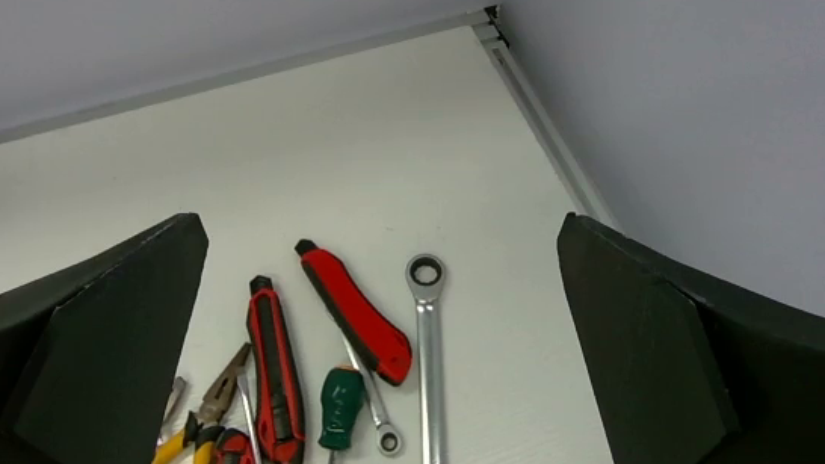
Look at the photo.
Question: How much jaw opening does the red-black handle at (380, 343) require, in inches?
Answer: 1.2

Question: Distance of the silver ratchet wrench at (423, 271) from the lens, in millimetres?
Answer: 542

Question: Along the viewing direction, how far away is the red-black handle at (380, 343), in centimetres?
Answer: 48.1

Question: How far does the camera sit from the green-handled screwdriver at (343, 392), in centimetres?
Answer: 45.6

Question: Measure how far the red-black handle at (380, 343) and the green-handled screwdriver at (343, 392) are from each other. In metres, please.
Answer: 0.048

